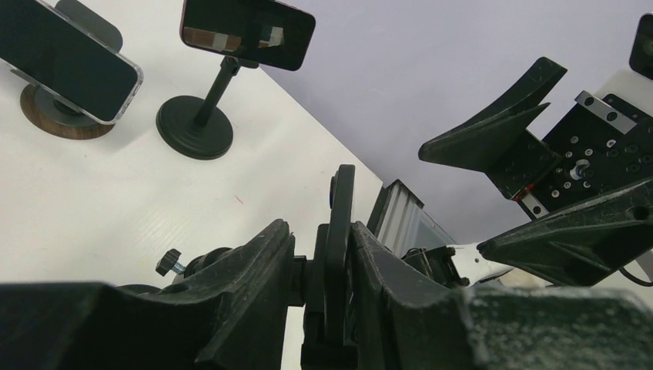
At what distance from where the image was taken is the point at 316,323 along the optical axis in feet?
0.442

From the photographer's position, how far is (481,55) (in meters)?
0.596

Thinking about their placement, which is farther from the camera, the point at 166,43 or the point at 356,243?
the point at 166,43

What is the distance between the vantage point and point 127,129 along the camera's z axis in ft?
1.456

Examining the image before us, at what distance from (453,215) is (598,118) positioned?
1.958 ft

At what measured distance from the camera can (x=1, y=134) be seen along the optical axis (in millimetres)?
352

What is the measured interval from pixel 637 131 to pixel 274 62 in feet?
1.146

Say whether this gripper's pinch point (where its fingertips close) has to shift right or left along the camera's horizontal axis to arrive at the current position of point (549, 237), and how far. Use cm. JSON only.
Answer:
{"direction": "right", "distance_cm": 13.0}

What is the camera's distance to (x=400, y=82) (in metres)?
0.669

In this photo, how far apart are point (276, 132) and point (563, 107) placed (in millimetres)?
531

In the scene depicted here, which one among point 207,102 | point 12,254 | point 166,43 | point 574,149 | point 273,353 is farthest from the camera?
point 166,43

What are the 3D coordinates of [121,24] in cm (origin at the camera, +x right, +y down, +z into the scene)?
(-33.6, -26.3, 52.8)

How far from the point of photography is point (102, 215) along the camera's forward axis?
1.222ft

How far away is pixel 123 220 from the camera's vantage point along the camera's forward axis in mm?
384

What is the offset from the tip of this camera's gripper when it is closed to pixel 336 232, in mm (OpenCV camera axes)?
(7, 0, -25)

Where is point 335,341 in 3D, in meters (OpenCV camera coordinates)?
(0.002, 0.059, 0.130)

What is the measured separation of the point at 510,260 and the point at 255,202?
0.385 m

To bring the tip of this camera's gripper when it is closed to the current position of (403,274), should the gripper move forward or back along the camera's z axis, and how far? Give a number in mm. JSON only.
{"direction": "back", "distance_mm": 65}

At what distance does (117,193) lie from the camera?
0.395 metres

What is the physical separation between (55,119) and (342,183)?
1.347 ft

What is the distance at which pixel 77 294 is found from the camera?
3.4cm

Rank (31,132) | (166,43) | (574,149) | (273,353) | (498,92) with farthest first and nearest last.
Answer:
1. (498,92)
2. (166,43)
3. (31,132)
4. (574,149)
5. (273,353)

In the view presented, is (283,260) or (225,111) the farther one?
(225,111)

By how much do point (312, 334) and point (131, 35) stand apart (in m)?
0.590

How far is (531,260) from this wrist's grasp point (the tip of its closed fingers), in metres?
0.144

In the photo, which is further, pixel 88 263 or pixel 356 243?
pixel 88 263

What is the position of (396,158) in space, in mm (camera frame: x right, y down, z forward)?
(151, -70, 767)
